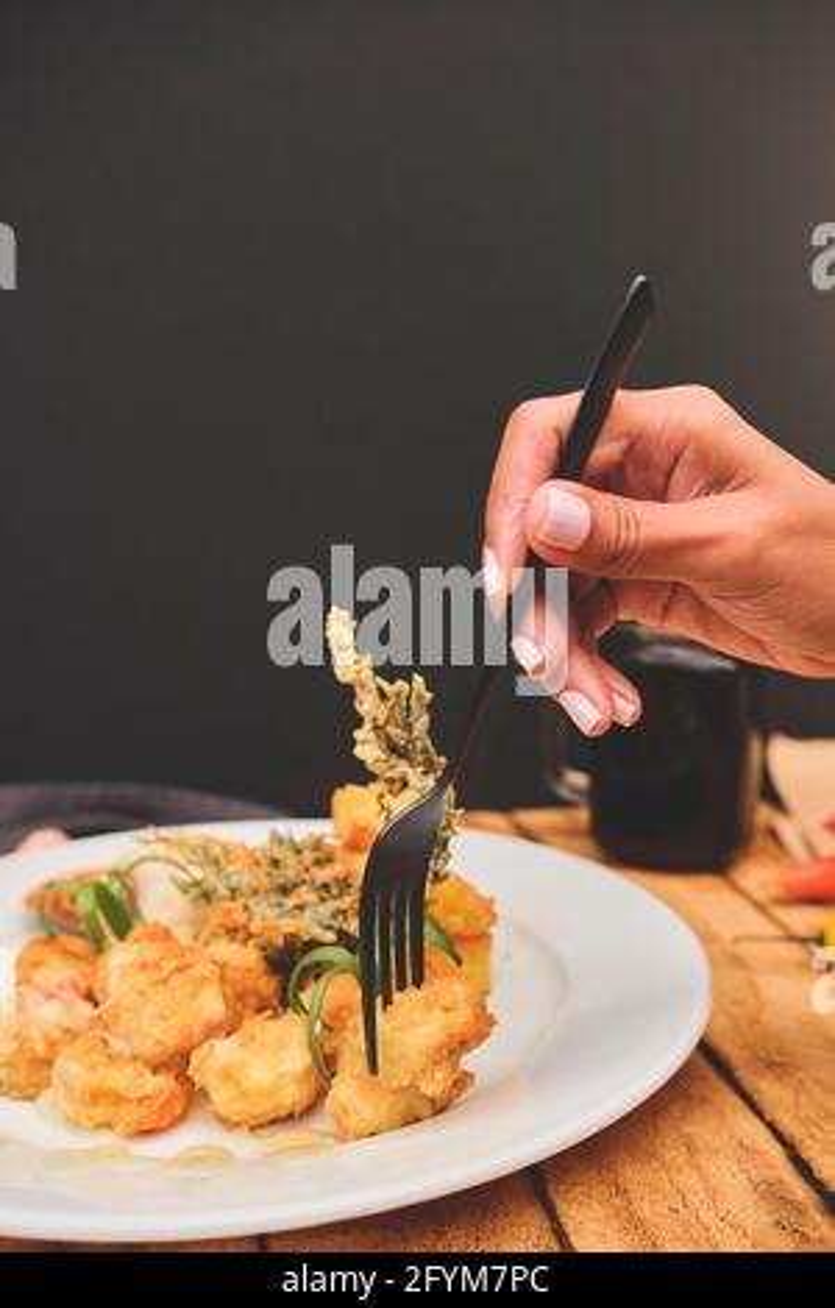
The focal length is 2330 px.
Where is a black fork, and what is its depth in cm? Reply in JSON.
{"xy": [427, 811], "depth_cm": 60.9}
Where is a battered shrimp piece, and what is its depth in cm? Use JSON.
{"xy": [410, 1058], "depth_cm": 57.8}
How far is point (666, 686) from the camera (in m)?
0.805
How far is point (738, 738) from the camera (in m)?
0.808
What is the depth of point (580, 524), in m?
0.598
